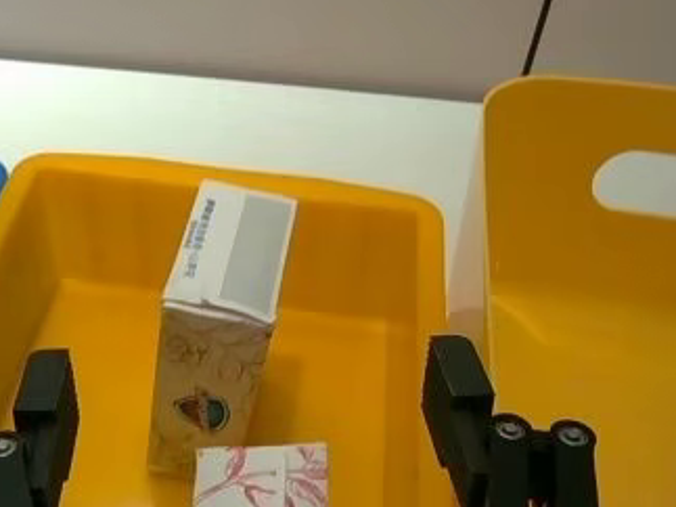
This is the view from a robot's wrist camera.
1. Determine the physical width of the small cream carton at pixel (222, 290). In millimetres, please. Digits only.
33
2. Please compute the straight-line distance between the small cream carton at pixel (222, 290) and the large yellow bin at pixel (70, 262). In millimetres, please. Digits only.
148
3. i need the depth for the large yellow bin at pixel (70, 262)
In millimetres, please. Digits only.
375
